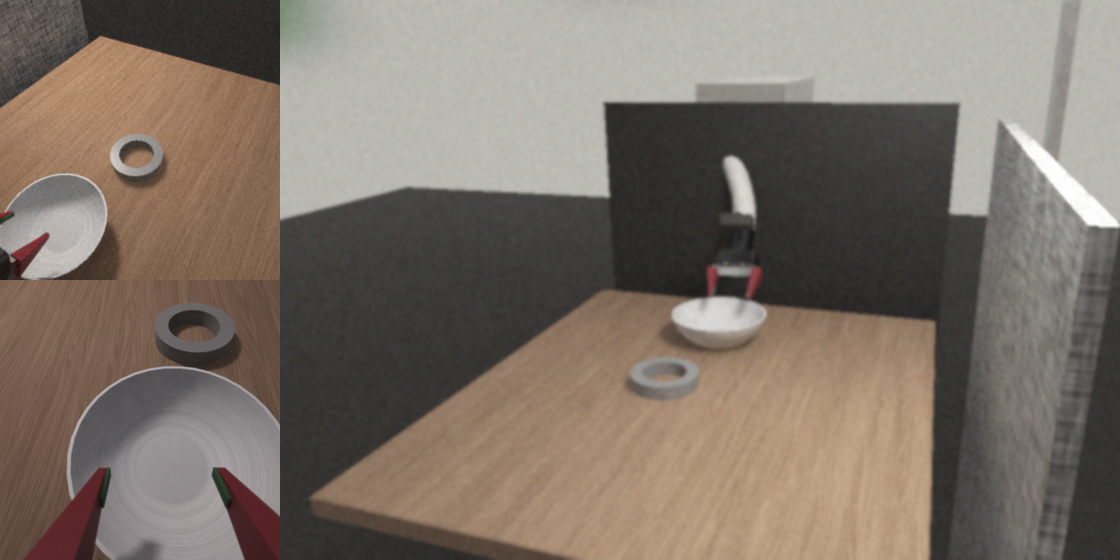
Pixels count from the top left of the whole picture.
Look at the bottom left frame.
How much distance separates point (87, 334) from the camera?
0.330 m

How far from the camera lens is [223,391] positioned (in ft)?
0.660

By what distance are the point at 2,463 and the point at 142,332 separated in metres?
0.268

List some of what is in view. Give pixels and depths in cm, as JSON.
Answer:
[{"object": "bowl", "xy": [175, 461], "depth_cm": 21.0}]

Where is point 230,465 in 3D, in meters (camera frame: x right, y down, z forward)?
(0.091, 0.045, 0.197)

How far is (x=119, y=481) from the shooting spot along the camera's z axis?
0.642 feet

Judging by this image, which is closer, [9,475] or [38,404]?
[9,475]

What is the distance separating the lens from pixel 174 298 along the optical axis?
370 millimetres

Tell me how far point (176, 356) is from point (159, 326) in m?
0.054

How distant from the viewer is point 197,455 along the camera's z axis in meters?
0.212

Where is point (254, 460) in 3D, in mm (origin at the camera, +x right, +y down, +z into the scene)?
(106, 38, 181)

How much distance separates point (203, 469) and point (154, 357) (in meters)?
0.176

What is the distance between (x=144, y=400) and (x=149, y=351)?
0.378ft

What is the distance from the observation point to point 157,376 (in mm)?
212

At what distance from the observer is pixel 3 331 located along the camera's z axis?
345 millimetres

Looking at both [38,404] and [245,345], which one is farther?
[245,345]

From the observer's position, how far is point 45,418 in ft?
0.824
